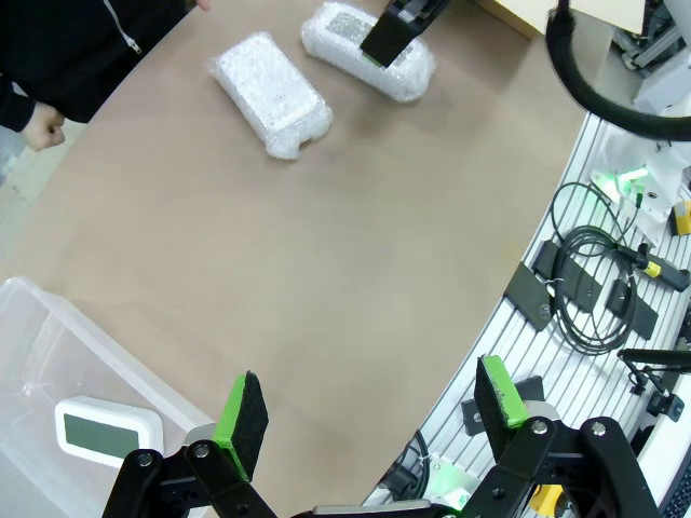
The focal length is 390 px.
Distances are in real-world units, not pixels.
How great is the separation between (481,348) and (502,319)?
0.06 meters

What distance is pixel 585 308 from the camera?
616 millimetres

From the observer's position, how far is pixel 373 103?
18.90 inches

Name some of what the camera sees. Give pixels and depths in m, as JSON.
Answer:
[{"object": "bare clock", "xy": [103, 432], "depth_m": 0.360}]

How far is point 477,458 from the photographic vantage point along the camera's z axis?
0.58m

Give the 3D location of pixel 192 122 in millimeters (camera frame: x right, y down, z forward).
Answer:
(-197, -183, 459)

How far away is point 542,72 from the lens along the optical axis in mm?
512

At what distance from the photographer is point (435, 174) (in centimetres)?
47.6

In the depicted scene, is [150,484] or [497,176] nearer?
[150,484]

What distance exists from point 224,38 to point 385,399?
20.96 inches

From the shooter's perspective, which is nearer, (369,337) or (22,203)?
(369,337)

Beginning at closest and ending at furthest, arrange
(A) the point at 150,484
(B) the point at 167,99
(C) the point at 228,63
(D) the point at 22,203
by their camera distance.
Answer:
(A) the point at 150,484, (C) the point at 228,63, (B) the point at 167,99, (D) the point at 22,203

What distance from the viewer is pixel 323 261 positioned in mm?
453

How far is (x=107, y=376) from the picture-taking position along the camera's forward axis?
0.41 m

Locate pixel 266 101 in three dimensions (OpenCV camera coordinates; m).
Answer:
(-0.090, -0.185, 0.415)

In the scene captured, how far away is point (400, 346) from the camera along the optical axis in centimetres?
44.9

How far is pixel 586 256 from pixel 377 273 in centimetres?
45.0

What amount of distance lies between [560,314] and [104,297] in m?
0.69
